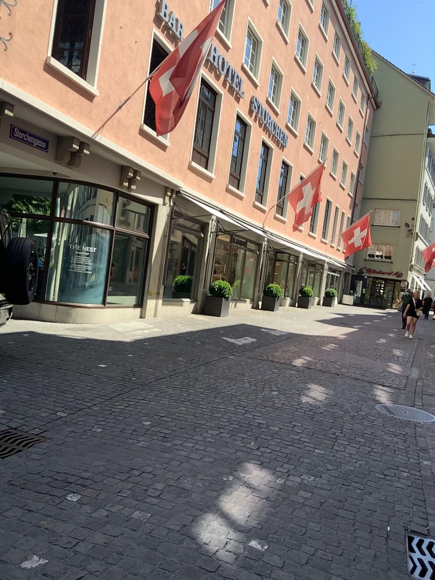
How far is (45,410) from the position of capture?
431 cm

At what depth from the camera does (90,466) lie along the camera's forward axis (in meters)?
3.20

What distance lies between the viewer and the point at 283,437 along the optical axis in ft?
14.0

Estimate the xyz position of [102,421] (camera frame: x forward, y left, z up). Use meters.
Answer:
(4.16, 1.00, -1.14)

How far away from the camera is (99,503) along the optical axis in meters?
2.71

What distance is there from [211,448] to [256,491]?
709 millimetres

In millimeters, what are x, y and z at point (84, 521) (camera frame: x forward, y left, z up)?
(2500, 694, -1201)

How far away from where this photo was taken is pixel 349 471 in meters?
3.73

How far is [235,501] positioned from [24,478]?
50.7 inches

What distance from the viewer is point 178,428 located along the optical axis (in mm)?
4168

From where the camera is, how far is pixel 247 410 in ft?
16.2

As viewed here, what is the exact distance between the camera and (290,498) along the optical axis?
3.12 metres

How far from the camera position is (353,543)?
2.70 m

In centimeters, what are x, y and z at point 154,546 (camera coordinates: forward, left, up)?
(236, 31, -126)
